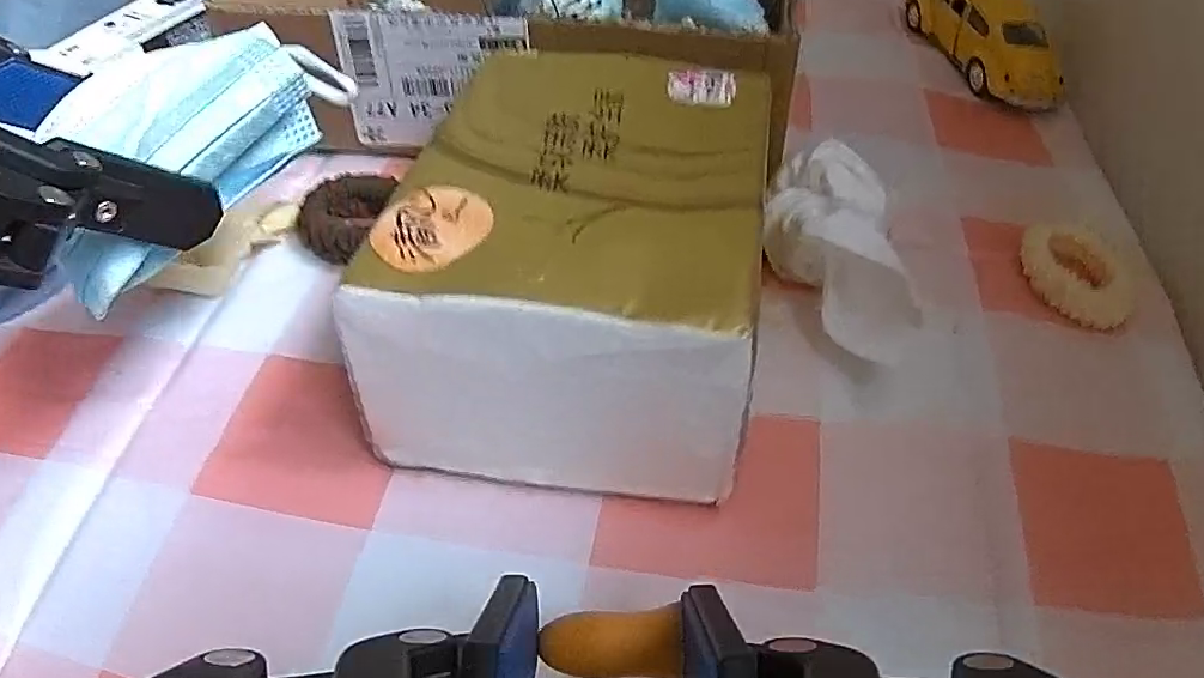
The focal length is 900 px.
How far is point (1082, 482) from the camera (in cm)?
22.8
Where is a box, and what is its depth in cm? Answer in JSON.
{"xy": [551, 302], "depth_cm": 18.8}
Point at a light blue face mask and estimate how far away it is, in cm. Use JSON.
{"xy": [218, 113], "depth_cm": 20.5}
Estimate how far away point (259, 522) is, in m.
0.219
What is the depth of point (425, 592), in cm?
20.6
